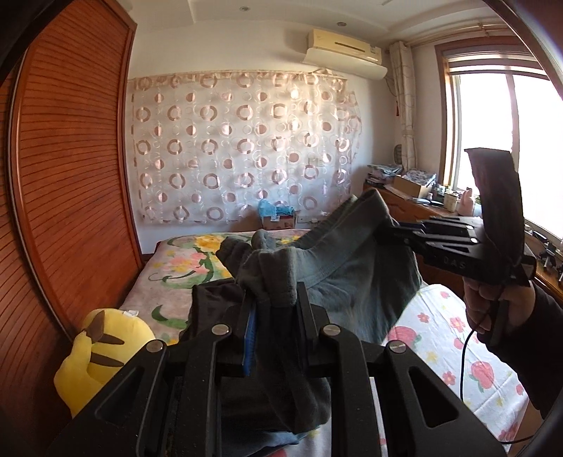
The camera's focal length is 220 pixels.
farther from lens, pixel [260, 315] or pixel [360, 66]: pixel [360, 66]
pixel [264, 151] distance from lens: 189 centimeters
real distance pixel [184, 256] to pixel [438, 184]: 213 centimeters
